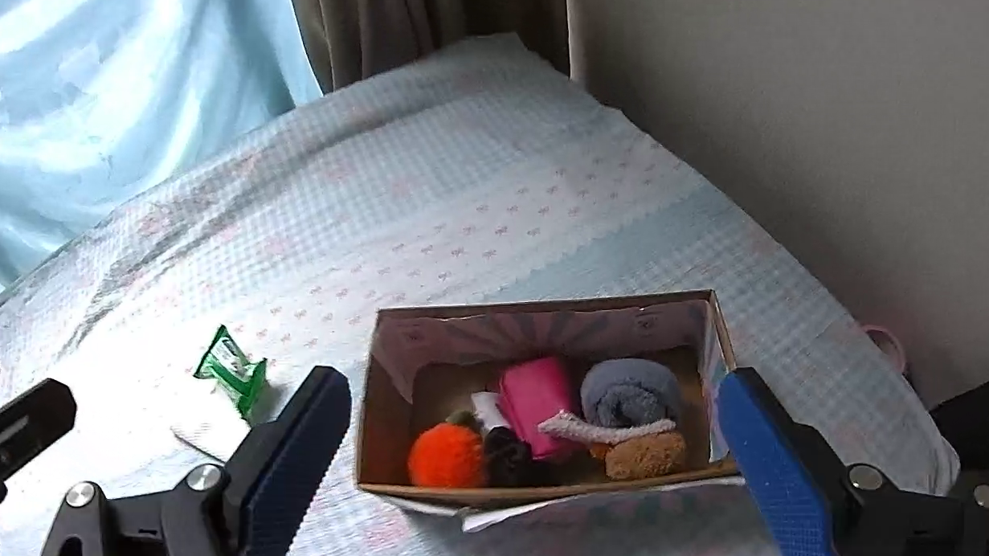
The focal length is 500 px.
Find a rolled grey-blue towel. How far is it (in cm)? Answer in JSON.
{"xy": [630, 390], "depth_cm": 39.5}
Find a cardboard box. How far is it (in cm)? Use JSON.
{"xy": [718, 334], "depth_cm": 40.0}
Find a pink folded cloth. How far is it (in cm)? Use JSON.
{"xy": [539, 398], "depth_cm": 43.1}
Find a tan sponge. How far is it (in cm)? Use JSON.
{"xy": [646, 455], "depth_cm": 34.6}
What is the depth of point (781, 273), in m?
0.543
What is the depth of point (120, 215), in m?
0.659
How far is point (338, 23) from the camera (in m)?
0.795
